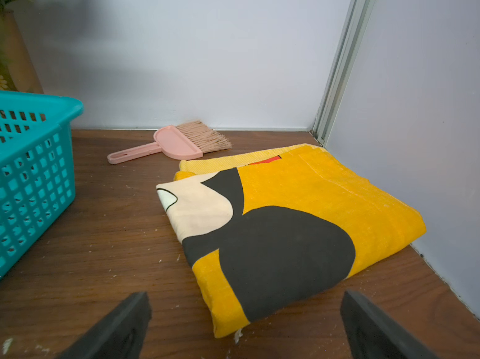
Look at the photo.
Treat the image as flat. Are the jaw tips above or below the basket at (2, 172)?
Below
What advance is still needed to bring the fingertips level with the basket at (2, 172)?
8 centimetres
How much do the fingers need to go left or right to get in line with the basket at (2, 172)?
Left by 17 centimetres
